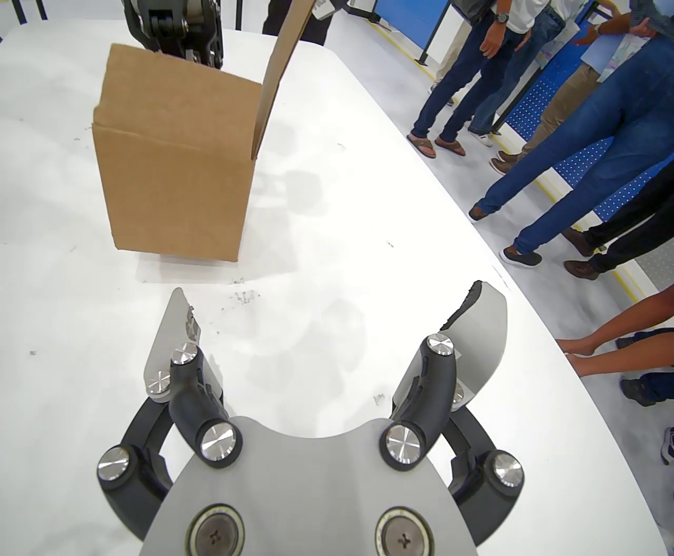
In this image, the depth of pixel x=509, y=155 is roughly 209.7 cm.
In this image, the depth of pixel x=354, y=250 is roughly 26.4 cm.
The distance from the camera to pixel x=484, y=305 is 8.2 cm.
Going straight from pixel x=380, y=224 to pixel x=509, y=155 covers 254.4 cm.
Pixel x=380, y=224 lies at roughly 29.6 cm from the camera.
